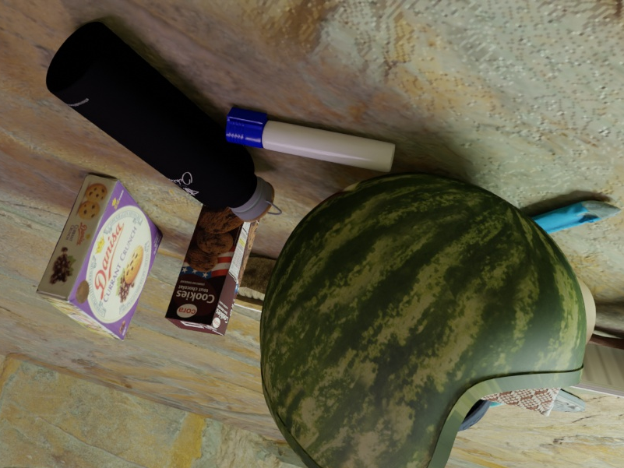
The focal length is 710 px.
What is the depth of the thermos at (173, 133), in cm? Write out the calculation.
Opposite edges: (61, 44), (260, 216)
Physical size parallel to the image plane ≈ 21.5 cm
Size in pixels = √((260 − 61)² + (216 − 44)²) = 263 px
Distance from the camera = focal length × physical size / size in pixels = 710 × 21.5 / 263 = 58.0 cm
